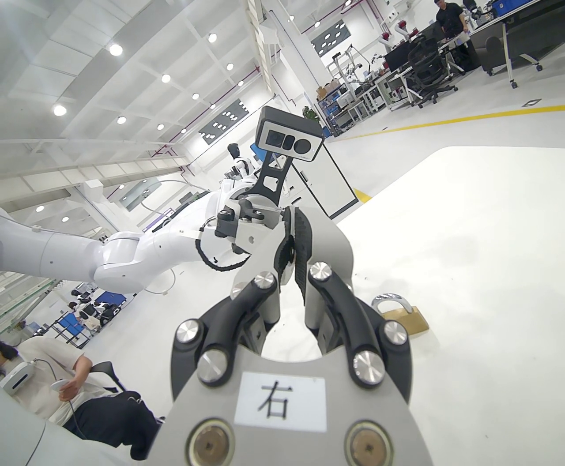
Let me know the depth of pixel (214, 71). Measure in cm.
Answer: Approximately 487.3 centimeters.
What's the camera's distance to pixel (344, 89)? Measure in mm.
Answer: The camera is 5200 millimeters from pixel (344, 89).
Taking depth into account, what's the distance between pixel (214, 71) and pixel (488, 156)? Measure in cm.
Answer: The distance is about 605.2 centimeters.
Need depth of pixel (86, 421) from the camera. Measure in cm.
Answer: That's 72.5 centimeters.
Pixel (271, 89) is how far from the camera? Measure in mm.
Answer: About 5670 millimeters from the camera.
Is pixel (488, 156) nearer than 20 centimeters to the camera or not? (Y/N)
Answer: N.
